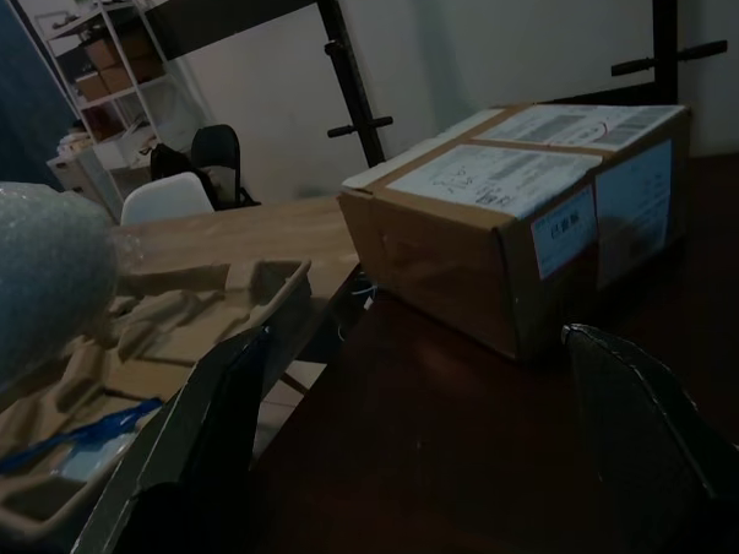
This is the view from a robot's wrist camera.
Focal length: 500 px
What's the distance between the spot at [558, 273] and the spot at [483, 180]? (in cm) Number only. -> 8.5
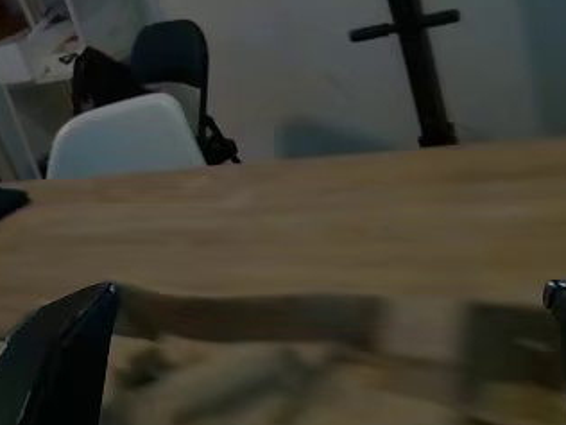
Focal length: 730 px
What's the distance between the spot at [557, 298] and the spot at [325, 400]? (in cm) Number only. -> 25.4
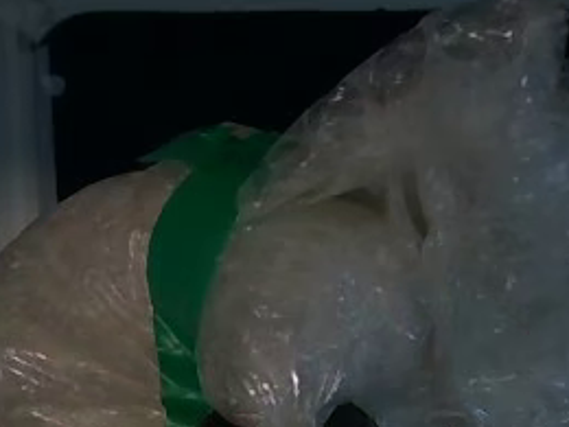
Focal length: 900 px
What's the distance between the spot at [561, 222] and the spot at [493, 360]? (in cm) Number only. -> 2.0
